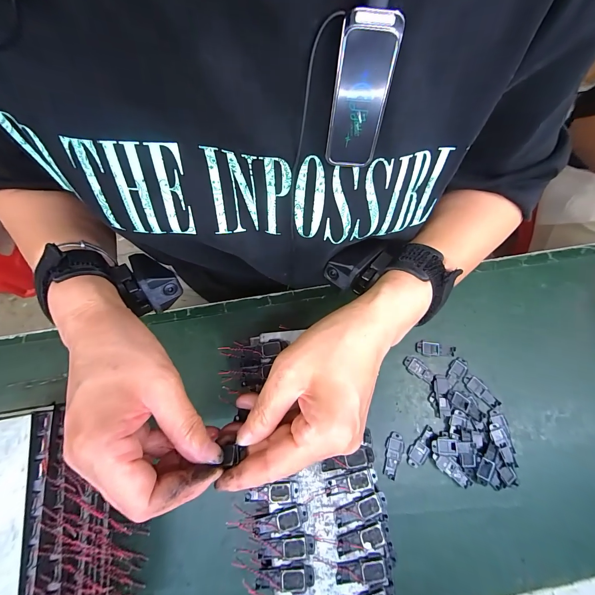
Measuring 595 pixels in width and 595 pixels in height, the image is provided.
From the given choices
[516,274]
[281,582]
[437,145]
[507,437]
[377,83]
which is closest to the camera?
[377,83]

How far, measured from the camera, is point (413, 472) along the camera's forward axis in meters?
0.29

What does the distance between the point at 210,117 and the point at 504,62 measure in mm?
159

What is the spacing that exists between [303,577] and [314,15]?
0.33m

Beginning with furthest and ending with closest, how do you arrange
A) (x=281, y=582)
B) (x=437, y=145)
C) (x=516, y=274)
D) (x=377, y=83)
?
(x=516, y=274) → (x=281, y=582) → (x=437, y=145) → (x=377, y=83)

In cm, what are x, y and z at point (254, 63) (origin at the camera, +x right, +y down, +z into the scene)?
(-2.0, -11.0, 13.8)

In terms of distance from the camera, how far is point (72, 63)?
0.465ft

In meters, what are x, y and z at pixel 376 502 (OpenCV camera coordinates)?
(0.058, 0.150, 0.224)

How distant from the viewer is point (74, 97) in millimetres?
153

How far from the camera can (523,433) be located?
0.29 meters

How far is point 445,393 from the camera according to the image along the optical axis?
0.991ft

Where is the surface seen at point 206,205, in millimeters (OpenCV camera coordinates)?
(-62, -63, 201)

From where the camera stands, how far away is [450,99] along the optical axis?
167 millimetres

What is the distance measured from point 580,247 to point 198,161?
43.4 centimetres

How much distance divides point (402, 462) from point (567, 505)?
14.9 centimetres

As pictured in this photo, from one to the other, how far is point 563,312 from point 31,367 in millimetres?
567

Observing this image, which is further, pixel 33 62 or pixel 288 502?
pixel 288 502

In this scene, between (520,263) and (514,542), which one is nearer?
(514,542)

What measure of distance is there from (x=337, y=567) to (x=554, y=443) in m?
0.24

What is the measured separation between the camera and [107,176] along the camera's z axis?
18.0 cm

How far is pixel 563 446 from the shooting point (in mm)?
293

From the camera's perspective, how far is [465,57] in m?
0.15

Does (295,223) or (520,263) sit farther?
(520,263)
